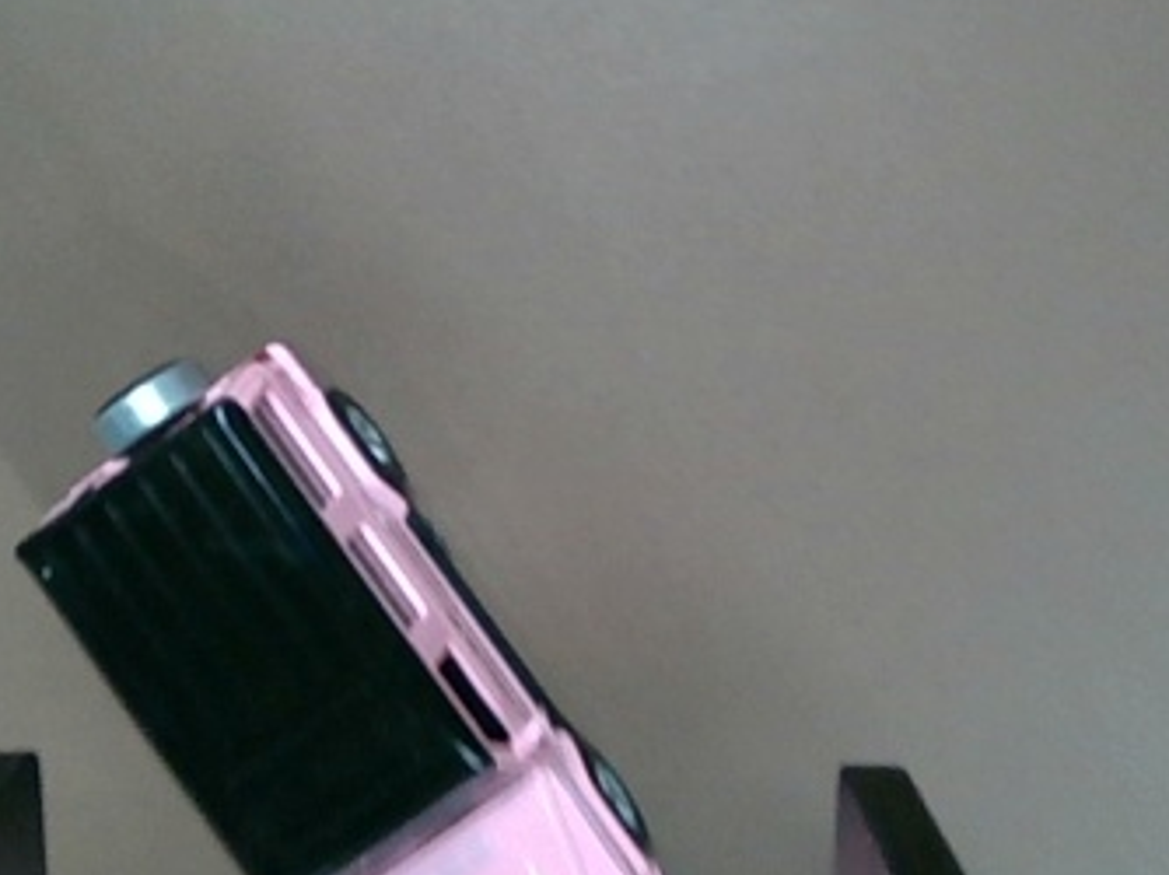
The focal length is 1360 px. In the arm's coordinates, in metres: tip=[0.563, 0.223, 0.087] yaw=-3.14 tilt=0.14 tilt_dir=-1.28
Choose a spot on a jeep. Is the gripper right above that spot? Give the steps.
Jeep: pixel (355, 705)
Spot straight below the gripper: (474, 709)
Error right in the picture ≈ -0.017 m
Error up in the picture ≈ 0.002 m
Picture right, in the arm's axes = (cos(yaw), sin(yaw)) = (cos(-3.14), sin(-3.14)) = (-1.000, -0.002)
Picture up, in the arm's axes = (-sin(yaw), cos(yaw)) = (0.002, -1.000)
Move = error right · picture right + error up · picture up = -0.017 · (-1.000, -0.002) + 0.002 · (0.002, -1.000) = (0.017, -0.002) m
New position = tip + move = (0.563, 0.223) + (0.017, -0.002) = (0.580, 0.221) m
Distance to move = √(0.017² + (-0.002)²) = 0.017 m
Lined up (within 0.02 m)? 0.017 < 0.02, so yes
